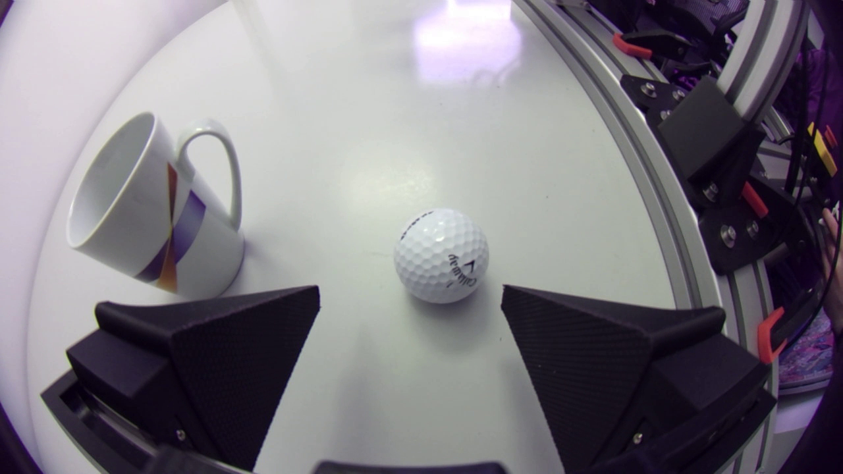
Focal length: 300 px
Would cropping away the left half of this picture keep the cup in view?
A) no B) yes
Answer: A
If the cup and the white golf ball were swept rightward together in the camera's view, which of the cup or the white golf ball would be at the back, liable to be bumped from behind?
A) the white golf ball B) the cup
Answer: B
